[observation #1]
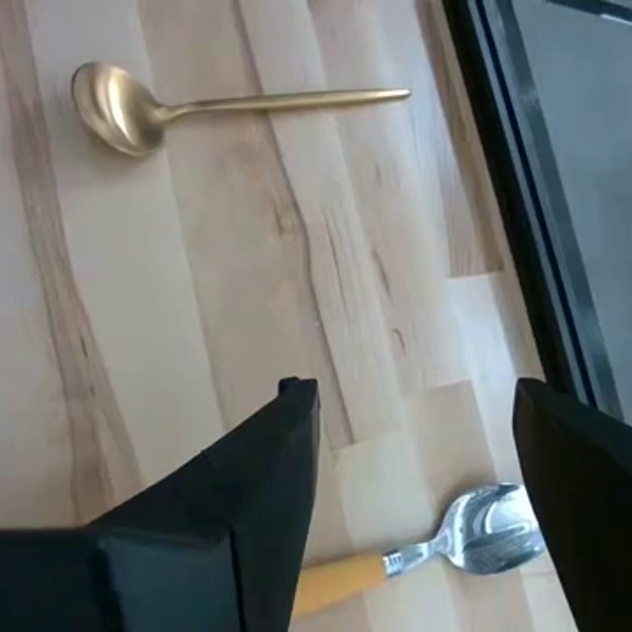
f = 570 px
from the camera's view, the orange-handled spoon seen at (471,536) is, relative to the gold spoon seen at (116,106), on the right.
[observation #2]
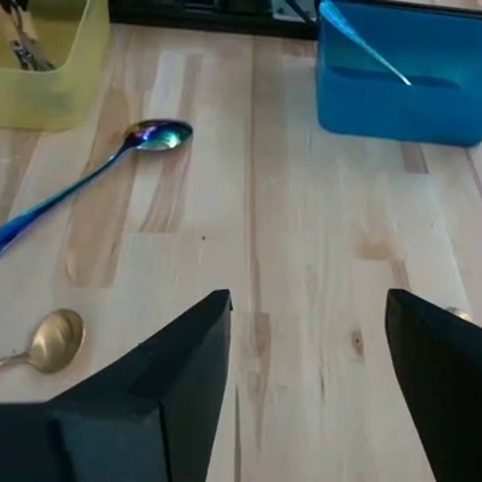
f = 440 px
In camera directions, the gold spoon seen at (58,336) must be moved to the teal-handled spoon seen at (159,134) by 1in to the right, 6in up and 4in forward.
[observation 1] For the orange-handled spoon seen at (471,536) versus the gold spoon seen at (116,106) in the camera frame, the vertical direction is down.
